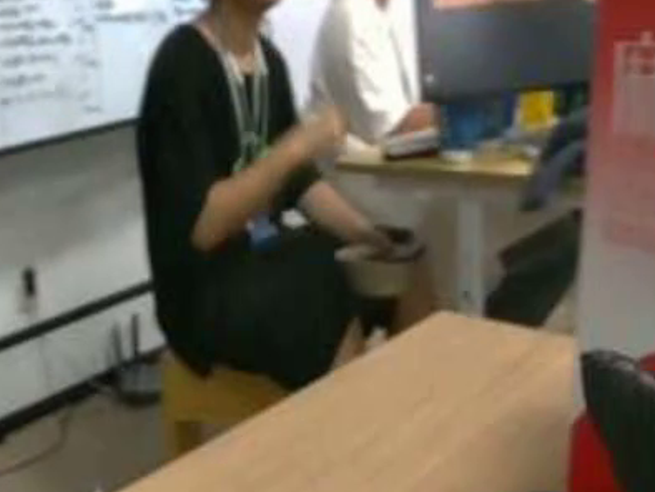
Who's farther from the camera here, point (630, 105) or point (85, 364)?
My answer is point (85, 364).

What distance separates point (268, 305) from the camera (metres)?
Roughly 1.72 m from the viewpoint.

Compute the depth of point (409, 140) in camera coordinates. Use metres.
Roughly 1.76 m.

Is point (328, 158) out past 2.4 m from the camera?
No.

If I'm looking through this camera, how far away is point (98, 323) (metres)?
It's about 2.89 m away.

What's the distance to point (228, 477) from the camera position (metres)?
I'd say 0.66 m.

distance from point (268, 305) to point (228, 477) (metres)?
Roughly 1.07 m in a straight line.

